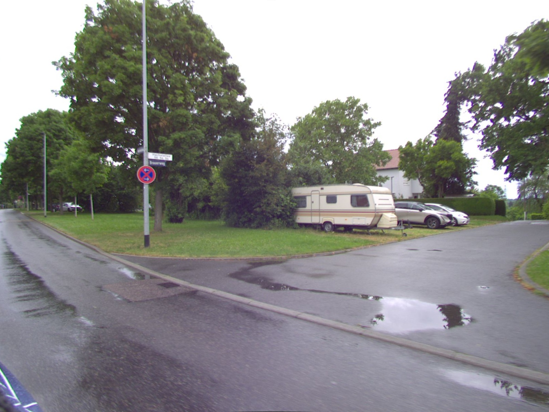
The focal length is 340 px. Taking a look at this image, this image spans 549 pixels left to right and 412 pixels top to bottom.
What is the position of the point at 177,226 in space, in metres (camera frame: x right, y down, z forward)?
(-6.18, 1.27, 21.78)

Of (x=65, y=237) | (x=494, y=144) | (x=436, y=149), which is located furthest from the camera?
(x=436, y=149)

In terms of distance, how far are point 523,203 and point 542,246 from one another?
63.3 meters

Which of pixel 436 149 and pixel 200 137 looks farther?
pixel 436 149

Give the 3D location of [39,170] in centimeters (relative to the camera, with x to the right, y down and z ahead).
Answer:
(-2640, -391, 3836)

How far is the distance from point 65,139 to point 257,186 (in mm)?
31776

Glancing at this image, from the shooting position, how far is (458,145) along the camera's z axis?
114 ft

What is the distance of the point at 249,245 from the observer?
38.5 feet

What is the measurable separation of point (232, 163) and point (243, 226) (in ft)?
11.8

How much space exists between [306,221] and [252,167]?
4416 mm

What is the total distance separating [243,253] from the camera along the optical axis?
1033cm

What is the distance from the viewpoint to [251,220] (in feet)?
63.1

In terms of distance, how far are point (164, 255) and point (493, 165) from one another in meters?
41.8

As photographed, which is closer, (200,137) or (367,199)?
(200,137)

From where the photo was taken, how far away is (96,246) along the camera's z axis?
1270cm

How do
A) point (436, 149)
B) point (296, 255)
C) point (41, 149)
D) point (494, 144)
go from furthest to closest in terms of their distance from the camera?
point (41, 149) > point (436, 149) > point (494, 144) > point (296, 255)

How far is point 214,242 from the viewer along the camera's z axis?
12.4m

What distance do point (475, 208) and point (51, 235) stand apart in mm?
34593

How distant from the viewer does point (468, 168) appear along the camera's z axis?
1431 inches

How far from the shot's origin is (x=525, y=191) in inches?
2282

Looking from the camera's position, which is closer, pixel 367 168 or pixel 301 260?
pixel 301 260

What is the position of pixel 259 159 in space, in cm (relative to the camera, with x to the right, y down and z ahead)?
(-78, -237, 1816)

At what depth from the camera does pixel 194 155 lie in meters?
13.2
